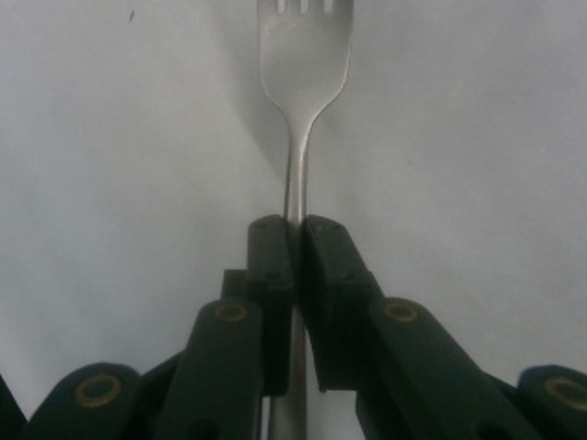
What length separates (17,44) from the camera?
0.128 metres

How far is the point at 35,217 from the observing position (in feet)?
0.419

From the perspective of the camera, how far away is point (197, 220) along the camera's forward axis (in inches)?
5.09

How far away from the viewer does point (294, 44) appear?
0.300 feet

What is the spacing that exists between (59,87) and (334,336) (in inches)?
4.82

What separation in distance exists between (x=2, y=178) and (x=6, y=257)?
0.027 metres

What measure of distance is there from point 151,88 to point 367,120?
0.072 m

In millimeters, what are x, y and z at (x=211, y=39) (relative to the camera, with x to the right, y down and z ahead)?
(-27, -60, 130)

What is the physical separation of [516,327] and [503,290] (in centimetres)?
1.2

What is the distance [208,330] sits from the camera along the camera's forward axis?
0.062 metres

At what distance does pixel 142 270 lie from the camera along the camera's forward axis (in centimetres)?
12.9

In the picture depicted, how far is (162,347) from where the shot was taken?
12.9 centimetres

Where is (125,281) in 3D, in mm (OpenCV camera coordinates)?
(-56, 21, 128)

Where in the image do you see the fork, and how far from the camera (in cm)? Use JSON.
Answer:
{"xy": [303, 55], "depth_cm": 9.1}

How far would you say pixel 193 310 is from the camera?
5.08 inches
